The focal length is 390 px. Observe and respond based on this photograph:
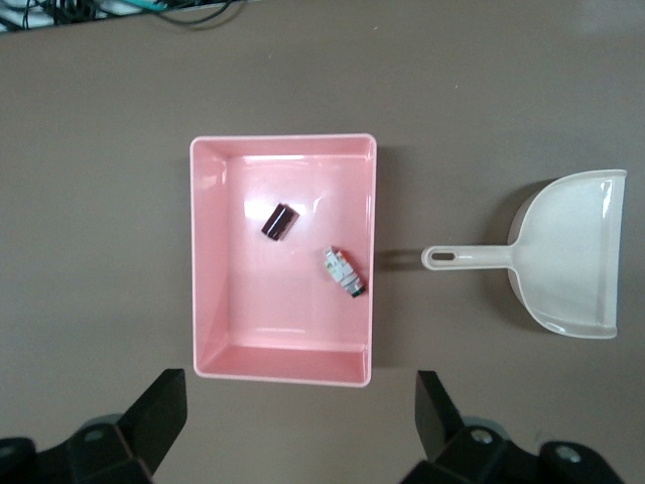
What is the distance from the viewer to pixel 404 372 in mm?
597

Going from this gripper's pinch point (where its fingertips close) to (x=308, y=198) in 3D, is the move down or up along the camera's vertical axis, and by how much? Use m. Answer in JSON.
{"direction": "up", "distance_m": 0.136}

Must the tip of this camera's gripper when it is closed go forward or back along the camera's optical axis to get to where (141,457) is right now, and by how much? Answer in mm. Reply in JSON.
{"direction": "back", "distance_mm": 48}

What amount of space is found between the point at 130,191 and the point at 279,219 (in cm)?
25.7

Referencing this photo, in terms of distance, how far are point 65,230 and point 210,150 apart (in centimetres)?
30.7

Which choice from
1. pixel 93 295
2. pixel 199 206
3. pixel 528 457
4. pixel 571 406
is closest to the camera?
pixel 528 457

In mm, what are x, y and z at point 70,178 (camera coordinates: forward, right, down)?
(642, -424, -112)

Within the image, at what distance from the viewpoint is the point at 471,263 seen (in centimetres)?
50.8

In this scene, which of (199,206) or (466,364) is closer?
(199,206)

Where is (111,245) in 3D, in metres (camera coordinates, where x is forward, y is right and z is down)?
(0.641, -0.354, -0.001)

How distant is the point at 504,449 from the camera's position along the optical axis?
100mm

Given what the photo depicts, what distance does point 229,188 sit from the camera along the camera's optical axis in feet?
2.003

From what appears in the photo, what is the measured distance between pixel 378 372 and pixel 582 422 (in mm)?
306

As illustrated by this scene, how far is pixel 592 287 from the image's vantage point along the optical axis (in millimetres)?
553

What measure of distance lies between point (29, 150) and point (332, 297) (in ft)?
1.837

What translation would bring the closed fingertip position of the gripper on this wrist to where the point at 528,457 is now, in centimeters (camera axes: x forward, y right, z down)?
(-6.1, 6.5, -0.6)

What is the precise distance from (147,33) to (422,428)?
0.694 m

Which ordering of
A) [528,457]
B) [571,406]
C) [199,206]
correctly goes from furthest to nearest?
1. [571,406]
2. [199,206]
3. [528,457]

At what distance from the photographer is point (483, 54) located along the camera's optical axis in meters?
0.555

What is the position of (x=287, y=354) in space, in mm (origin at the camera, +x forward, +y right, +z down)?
(597, -58, 165)

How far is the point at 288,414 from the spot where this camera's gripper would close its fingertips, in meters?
0.506

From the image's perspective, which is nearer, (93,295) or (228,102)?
(228,102)

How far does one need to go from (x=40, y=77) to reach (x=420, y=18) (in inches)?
24.11

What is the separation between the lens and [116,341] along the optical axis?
0.651 metres

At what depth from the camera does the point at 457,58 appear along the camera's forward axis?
55.9cm

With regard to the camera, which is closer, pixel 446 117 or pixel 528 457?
pixel 528 457

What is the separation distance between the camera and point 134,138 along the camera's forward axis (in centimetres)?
62.4
